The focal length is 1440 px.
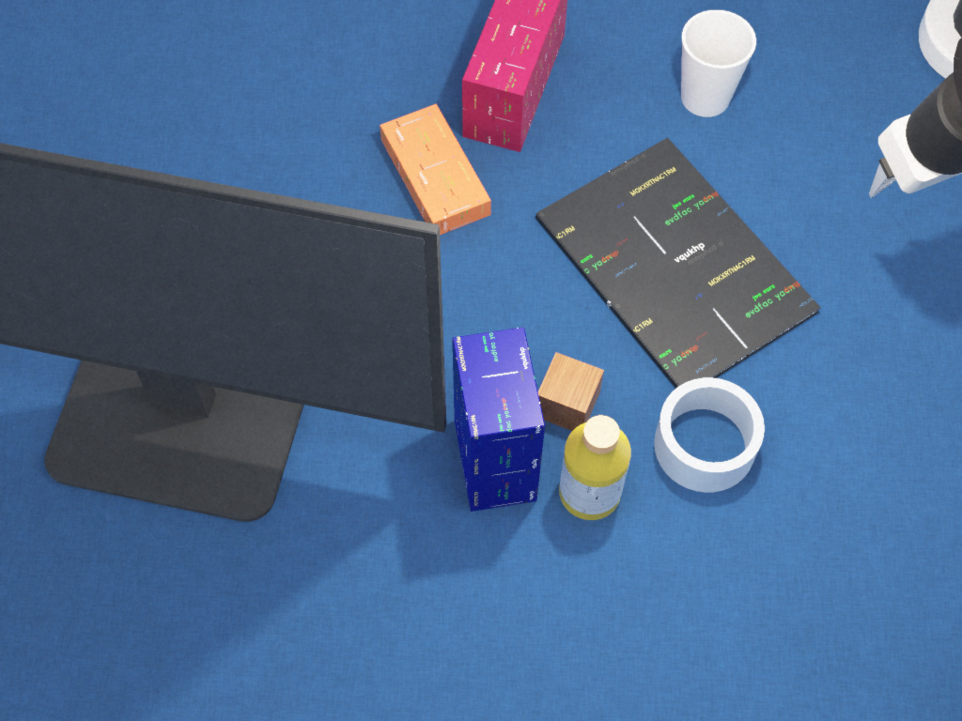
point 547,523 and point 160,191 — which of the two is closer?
point 160,191

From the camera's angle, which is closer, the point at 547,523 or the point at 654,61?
the point at 547,523

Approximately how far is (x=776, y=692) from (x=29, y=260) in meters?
0.720

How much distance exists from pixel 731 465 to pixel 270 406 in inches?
16.99

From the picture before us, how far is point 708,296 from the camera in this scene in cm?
141.6

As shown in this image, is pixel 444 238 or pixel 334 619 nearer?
pixel 334 619

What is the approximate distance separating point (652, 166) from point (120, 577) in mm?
667

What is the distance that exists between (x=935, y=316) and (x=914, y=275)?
49 mm

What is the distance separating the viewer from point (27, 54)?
1561 mm

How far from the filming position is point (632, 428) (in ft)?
4.465

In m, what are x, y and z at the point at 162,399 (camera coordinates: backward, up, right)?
(-1.337, -0.036, -0.295)

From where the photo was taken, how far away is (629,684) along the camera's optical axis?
1.249m

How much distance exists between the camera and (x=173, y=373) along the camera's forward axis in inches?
49.33

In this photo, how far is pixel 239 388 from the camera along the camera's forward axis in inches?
49.31

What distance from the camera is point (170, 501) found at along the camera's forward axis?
1.314m

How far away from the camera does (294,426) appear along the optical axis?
4.428ft

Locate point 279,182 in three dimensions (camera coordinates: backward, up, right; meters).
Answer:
(-1.487, 0.184, -0.208)

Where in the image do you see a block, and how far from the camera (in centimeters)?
(569, 391), 132.5 centimeters
